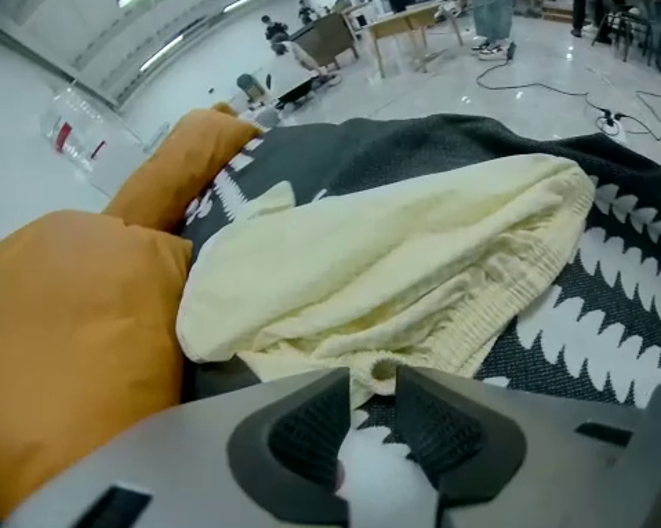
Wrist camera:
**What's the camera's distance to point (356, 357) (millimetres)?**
137 mm.

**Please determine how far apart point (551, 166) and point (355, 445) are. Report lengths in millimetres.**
255 mm.

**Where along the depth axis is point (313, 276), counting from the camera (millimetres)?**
167 mm.

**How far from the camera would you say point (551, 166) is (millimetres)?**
102 mm.

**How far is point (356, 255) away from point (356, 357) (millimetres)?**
76 mm.

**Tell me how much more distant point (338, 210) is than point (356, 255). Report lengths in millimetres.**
30 mm.

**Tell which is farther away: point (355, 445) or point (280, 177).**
Point (280, 177).

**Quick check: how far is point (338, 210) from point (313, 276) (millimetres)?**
66 mm.

